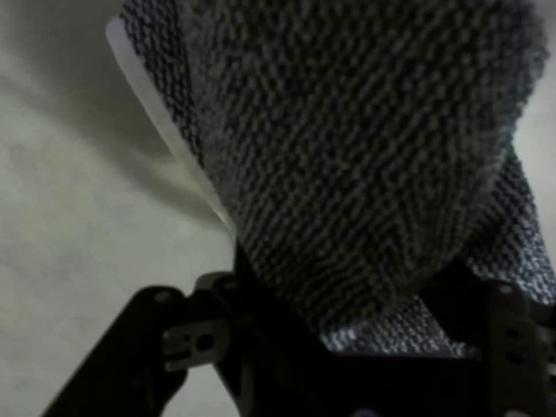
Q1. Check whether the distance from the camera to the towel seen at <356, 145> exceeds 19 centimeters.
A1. No

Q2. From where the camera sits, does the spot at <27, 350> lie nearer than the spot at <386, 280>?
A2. No

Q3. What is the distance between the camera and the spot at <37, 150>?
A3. Around 20.5 centimeters

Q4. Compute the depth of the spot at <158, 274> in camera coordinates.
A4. Around 23.3 centimeters

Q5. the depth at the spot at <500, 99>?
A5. Around 10.5 centimeters

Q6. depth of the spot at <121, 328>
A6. Around 9.9 centimeters

